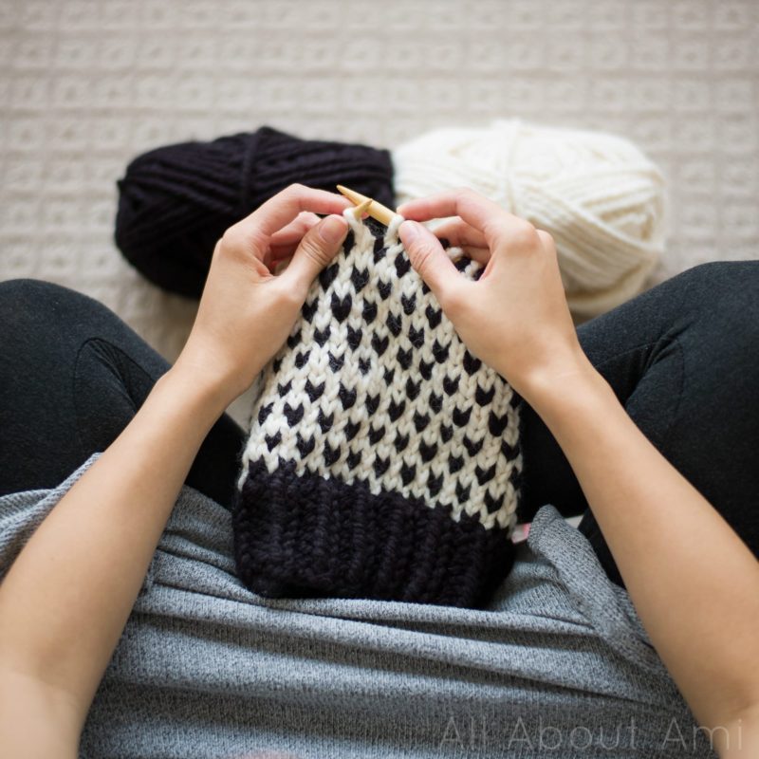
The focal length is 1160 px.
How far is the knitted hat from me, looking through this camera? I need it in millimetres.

about 793 mm

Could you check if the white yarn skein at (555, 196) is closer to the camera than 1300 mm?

yes

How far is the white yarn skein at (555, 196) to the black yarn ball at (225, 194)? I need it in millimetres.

about 268 mm

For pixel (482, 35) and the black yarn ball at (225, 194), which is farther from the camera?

pixel (482, 35)

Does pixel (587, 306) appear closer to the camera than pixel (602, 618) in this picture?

no

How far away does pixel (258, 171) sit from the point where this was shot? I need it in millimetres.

about 949 mm

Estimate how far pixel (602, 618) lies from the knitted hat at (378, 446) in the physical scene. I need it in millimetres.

about 187 mm

